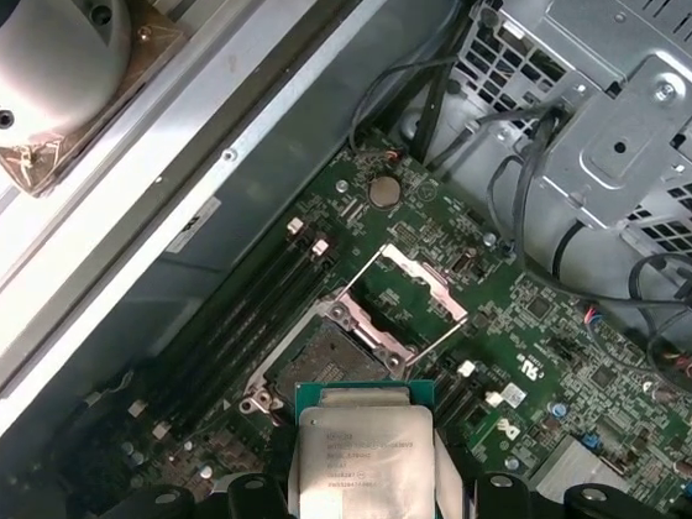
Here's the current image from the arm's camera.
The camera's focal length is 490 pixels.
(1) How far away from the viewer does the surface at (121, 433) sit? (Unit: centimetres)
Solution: 31 cm.
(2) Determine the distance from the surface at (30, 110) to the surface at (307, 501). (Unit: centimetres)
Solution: 30 cm.
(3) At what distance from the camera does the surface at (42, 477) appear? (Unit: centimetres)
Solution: 26 cm.
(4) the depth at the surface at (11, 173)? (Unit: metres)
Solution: 0.34 m.
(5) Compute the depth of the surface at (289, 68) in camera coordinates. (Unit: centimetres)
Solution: 17 cm.
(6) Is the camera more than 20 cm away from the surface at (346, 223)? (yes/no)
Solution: Yes.
